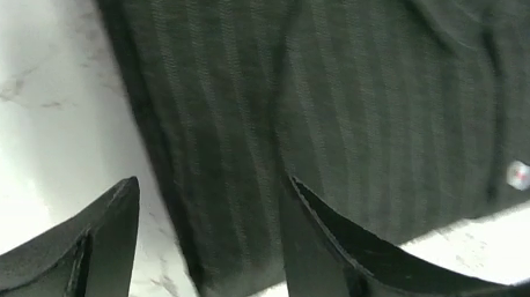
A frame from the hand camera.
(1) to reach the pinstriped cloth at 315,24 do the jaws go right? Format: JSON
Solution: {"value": true}
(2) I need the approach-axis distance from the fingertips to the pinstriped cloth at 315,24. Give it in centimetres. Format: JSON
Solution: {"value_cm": 5.0}
